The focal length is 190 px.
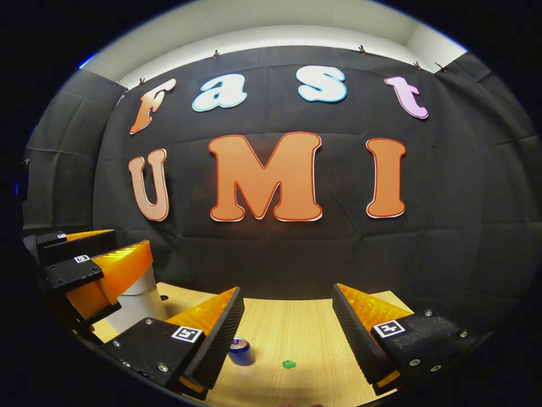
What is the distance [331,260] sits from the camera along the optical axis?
1.858 ft

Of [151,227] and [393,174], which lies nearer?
[393,174]

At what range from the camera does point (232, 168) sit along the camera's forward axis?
564 mm

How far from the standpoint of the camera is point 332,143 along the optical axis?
0.535m

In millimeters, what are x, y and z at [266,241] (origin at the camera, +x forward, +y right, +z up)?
(580, -14, -142)

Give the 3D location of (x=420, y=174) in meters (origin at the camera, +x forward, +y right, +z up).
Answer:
(0.502, 0.559, 0.129)

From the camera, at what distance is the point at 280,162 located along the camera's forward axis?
54.7cm

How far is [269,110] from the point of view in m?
0.558

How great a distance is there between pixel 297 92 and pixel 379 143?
36.0cm

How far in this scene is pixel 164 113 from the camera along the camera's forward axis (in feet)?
1.949

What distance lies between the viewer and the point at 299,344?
13.88 inches

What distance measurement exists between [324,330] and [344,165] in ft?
1.972

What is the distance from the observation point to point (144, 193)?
2.008 ft

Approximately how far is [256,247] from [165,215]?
377mm

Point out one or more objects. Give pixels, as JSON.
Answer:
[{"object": "small green scrap", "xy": [289, 364]}, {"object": "can", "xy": [241, 350]}]

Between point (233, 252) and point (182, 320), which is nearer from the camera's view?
point (182, 320)

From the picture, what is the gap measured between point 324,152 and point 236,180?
0.300 m

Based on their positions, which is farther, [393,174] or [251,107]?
[251,107]
